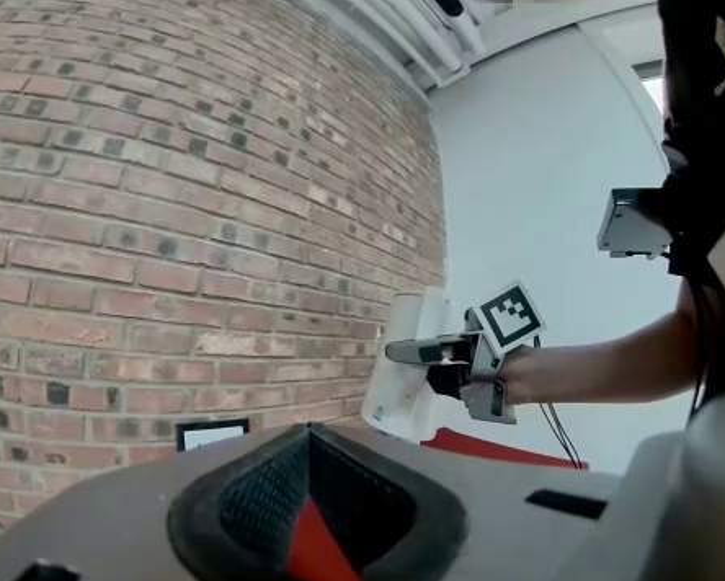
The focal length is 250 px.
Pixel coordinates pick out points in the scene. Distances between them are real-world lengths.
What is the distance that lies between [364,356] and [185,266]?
55.0 cm

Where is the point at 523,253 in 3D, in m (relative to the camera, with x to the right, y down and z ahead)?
(0.703, -0.162, 1.033)

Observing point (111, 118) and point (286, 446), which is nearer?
point (286, 446)

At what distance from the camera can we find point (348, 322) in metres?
0.694

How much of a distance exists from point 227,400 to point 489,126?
1.644m

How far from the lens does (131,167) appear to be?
305 millimetres

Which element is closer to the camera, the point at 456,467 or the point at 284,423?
the point at 456,467

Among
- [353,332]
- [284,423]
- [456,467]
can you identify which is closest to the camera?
[456,467]

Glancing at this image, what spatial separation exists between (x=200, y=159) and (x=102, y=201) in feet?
0.708

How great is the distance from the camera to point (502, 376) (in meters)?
0.277

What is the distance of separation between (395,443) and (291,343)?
1.633 feet

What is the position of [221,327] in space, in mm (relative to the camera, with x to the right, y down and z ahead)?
(-275, 72, 427)

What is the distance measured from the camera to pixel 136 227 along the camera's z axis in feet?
1.034

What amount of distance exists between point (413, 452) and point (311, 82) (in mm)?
961

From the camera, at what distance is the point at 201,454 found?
6.4 cm

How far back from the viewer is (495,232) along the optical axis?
111.8 centimetres

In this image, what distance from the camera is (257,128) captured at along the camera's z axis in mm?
516

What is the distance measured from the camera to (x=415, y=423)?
338 millimetres

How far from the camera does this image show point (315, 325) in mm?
606

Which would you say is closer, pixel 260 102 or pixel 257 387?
pixel 257 387

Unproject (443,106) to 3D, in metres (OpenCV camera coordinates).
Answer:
(0.540, -1.114, 1.355)

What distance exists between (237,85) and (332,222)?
449 millimetres

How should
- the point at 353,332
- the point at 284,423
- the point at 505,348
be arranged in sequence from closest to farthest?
the point at 505,348 → the point at 284,423 → the point at 353,332
